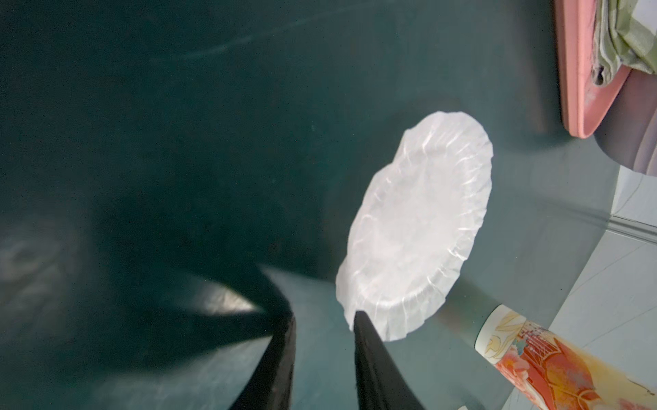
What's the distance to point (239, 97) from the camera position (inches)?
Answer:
Around 2.3 in.
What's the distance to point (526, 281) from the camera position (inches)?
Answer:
Around 11.6 in.
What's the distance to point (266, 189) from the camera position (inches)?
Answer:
Around 2.8 in.
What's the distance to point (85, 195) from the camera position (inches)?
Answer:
Around 2.0 in.
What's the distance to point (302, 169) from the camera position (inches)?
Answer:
Around 3.0 in.
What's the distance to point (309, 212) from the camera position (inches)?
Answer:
Around 3.2 in.
